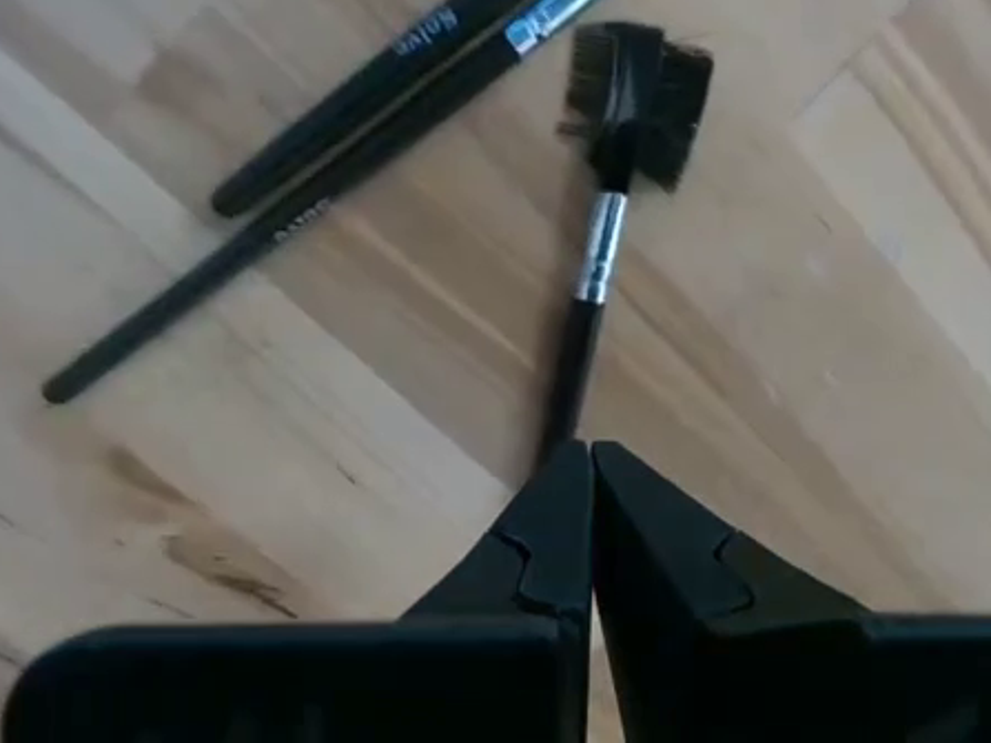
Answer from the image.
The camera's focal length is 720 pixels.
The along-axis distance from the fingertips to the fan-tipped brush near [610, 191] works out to 41 mm.
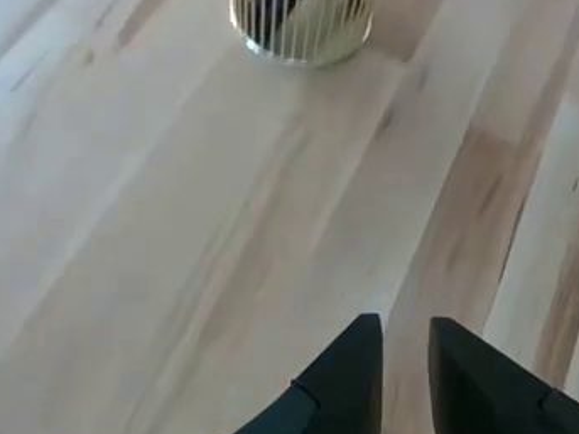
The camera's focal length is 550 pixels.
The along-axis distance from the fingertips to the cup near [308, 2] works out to 191 mm.
